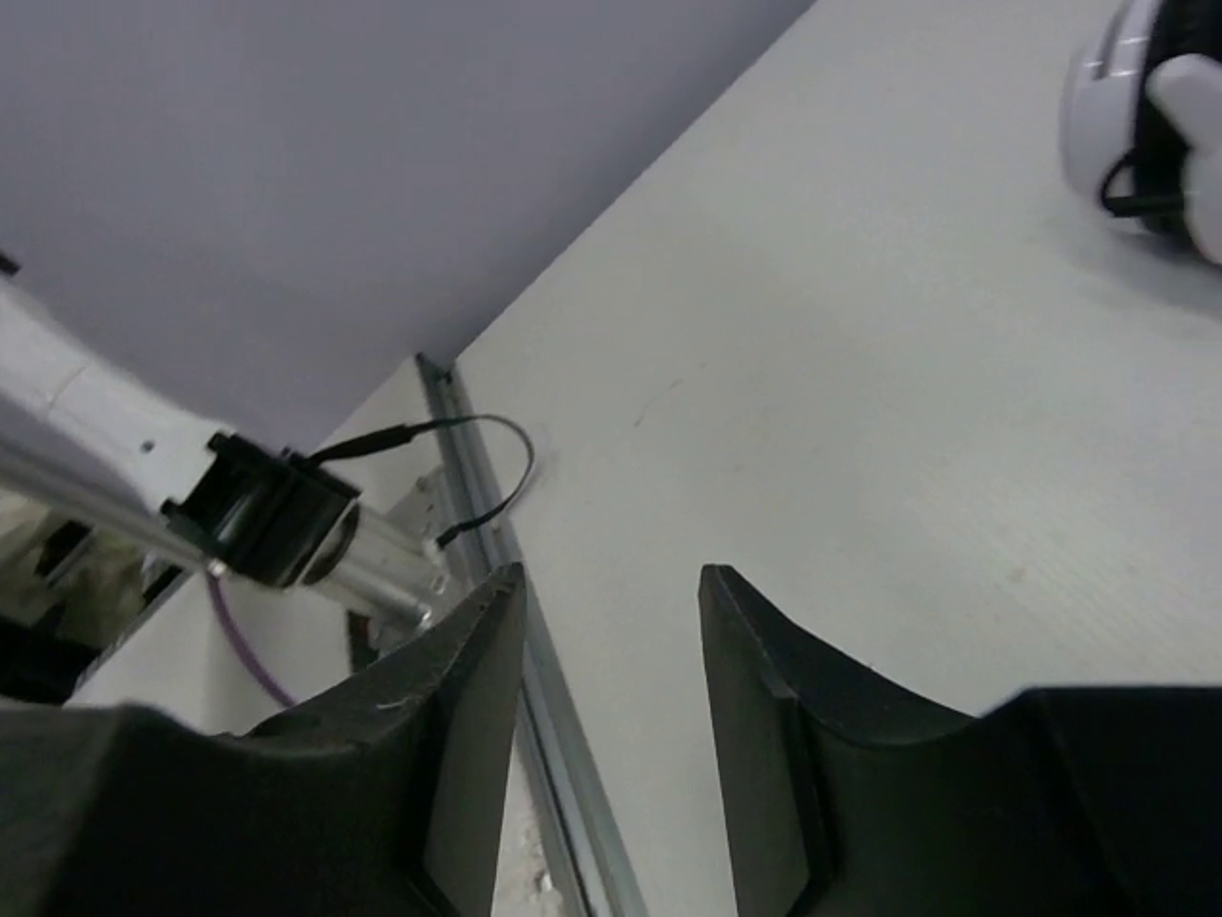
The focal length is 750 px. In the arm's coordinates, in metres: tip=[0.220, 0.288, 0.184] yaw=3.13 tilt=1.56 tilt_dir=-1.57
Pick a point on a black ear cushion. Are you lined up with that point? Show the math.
Black ear cushion: pixel (1156, 157)
Spot straight below the gripper: (944, 814)
Offset right in the picture ≈ 0.157 m
Offset up in the picture ≈ 0.180 m
Picture right, in the arm's axes = (cos(yaw), sin(yaw)) = (cos(3.13), sin(3.13)) = (-1.000, 0.012)
Picture up, in the arm's axes = (-sin(yaw), cos(yaw)) = (-0.012, -1.000)
Move = offset right × picture right + offset up × picture up = 0.157 × (-1.000, 0.012) + 0.180 × (-0.012, -1.000) = (-0.159, -0.178) m
Goal = tip + move = (0.220, 0.288) + (-0.159, -0.178) = (0.061, 0.110) m
Length of the move = √((-0.159)² + (-0.178)²) = 0.239 m
Lined up (within 0.02 m)? 0.239 ≥ 0.02, so no
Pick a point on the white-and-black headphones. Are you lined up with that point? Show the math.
White-and-black headphones: pixel (1142, 90)
Spot straight below the gripper: (944, 814)
Offset right in the picture ≈ 0.163 m
Offset up in the picture ≈ 0.198 m
Picture right, in the arm's axes = (cos(yaw), sin(yaw)) = (cos(3.13), sin(3.13)) = (-1.000, 0.012)
Picture up, in the arm's axes = (-sin(yaw), cos(yaw)) = (-0.012, -1.000)
Move = offset right × picture right + offset up × picture up = 0.163 × (-1.000, 0.012) + 0.198 × (-0.012, -1.000) = (-0.165, -0.196) m
Goal = tip + move = (0.220, 0.288) + (-0.165, -0.196) = (0.055, 0.092) m
Length of the move = √((-0.165)² + (-0.196)²) = 0.256 m
Lined up (within 0.02 m)? 0.256 ≥ 0.02, so no
